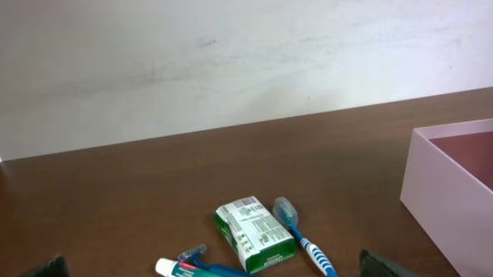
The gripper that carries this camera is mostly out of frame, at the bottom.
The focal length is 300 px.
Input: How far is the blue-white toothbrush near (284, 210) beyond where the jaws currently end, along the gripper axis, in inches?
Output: 8.4
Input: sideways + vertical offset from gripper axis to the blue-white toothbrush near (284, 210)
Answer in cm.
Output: right: 7.8 / down: 12.6
